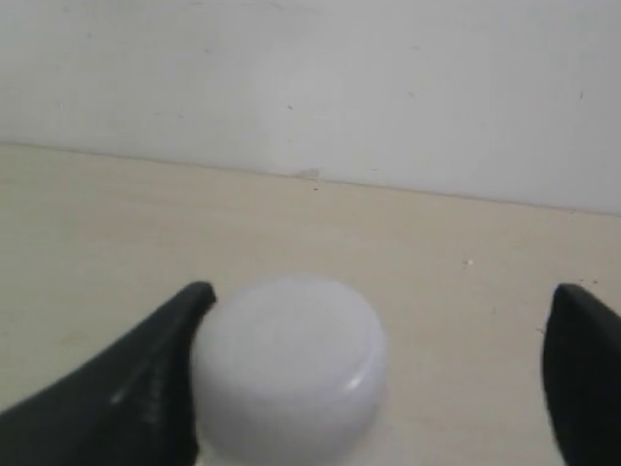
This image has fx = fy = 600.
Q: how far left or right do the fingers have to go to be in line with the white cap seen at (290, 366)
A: left by 1.5 cm
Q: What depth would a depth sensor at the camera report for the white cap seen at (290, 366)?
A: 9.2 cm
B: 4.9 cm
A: A: 9.2 cm
